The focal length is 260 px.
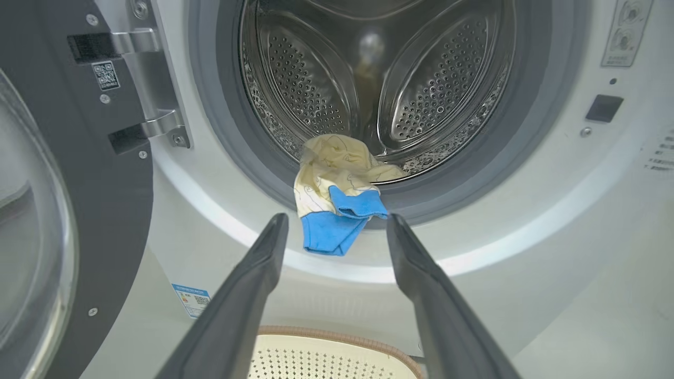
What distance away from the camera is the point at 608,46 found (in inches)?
7.03

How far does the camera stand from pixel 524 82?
0.21m

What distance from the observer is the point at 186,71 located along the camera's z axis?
0.24 meters

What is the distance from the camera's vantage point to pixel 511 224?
274mm

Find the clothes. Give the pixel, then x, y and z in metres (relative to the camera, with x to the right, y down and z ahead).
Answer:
[337, 194], at (0.003, 0.012, 0.284)

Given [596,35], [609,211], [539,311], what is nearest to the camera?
[596,35]

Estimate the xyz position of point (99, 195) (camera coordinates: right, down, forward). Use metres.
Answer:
(-0.187, 0.009, 0.200)

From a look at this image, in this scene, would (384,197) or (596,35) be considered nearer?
(596,35)

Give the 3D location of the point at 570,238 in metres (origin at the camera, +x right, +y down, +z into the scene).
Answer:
(0.242, 0.057, 0.255)

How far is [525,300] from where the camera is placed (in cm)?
31.5

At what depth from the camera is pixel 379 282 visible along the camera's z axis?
338mm

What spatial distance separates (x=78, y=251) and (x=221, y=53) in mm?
199

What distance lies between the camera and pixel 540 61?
0.635 ft

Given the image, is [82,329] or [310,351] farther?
[310,351]

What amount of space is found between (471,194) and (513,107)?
0.296 ft

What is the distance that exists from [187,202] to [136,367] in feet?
1.24

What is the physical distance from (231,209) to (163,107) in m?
0.14

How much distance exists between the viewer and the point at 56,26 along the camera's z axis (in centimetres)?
15.5
